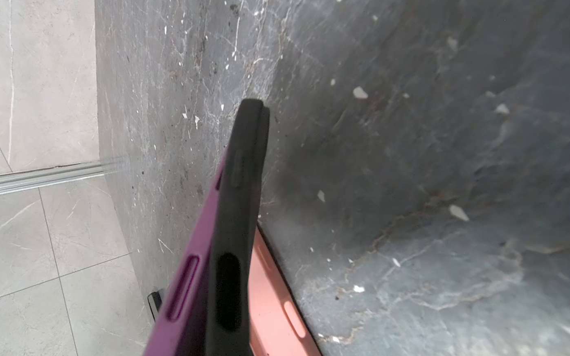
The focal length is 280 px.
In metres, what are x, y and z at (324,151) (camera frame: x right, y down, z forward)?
(0.018, -0.012, 0.146)

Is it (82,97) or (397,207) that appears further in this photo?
(82,97)

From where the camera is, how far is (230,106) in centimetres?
19.8

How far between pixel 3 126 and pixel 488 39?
0.822 metres

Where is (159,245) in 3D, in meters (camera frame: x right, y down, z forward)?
(-0.205, 0.102, 0.410)

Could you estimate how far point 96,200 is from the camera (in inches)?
29.92

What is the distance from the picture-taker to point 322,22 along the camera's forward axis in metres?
0.135

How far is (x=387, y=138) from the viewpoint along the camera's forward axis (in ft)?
0.405

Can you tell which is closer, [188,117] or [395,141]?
[395,141]

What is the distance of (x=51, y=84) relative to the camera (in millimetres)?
517

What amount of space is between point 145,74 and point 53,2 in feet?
0.951

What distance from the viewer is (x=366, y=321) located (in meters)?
0.146

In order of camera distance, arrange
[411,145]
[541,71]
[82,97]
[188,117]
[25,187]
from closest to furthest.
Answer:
[541,71] < [411,145] < [188,117] < [82,97] < [25,187]

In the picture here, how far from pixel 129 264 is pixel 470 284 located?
838mm

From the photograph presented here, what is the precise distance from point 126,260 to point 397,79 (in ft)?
2.765

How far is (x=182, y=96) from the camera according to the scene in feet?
0.827

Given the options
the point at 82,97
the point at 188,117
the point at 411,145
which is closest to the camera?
the point at 411,145

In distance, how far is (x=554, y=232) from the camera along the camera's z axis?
0.311 feet

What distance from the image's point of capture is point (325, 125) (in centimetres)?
14.3

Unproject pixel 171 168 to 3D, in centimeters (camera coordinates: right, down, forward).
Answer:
(-13.6, -1.0, 30.7)

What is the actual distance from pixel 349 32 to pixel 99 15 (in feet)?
1.552

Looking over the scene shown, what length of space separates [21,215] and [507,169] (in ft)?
3.161

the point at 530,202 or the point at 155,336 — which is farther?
the point at 530,202
